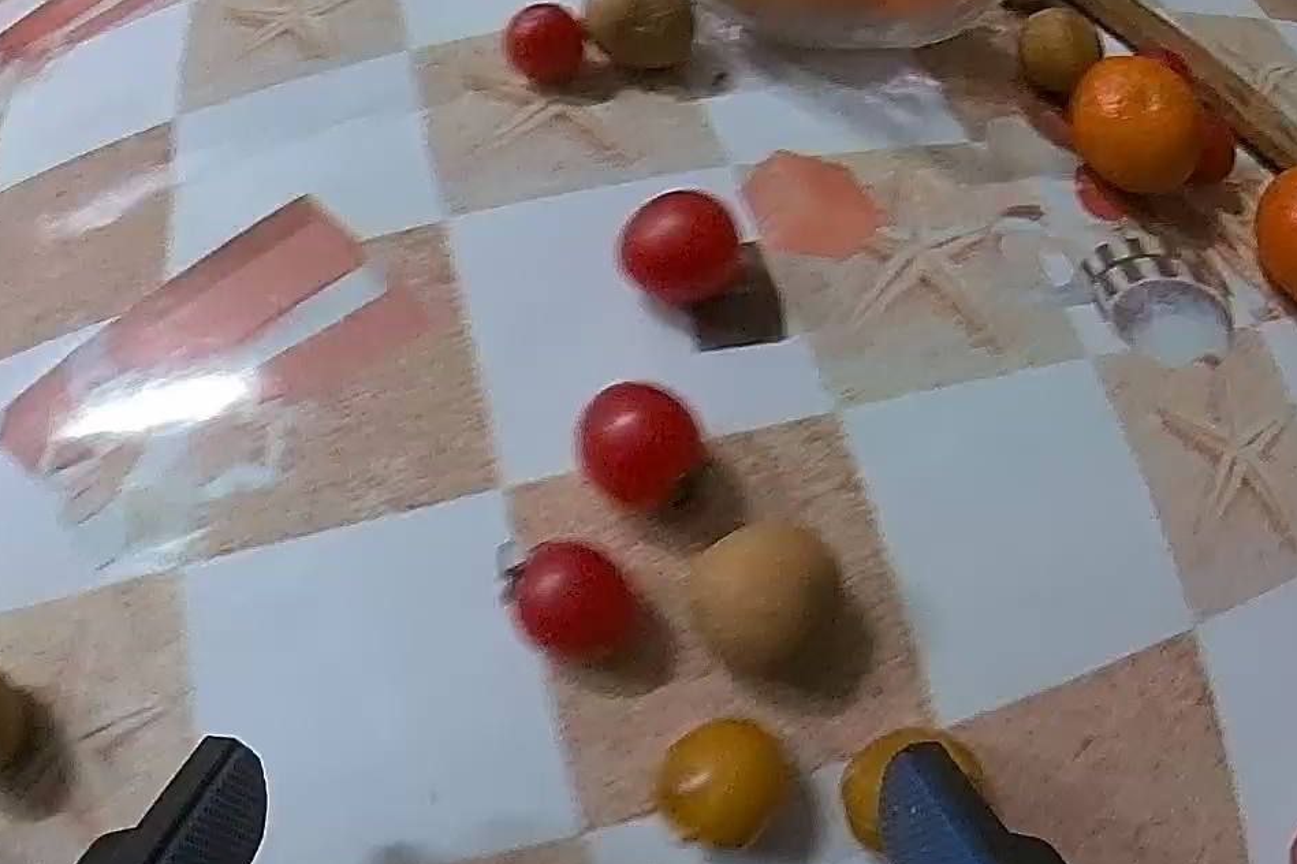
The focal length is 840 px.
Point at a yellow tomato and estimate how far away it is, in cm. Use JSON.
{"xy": [722, 781], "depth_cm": 12.1}
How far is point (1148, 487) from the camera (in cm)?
15.1
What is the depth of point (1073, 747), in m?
0.14
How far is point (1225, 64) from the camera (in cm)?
18.3
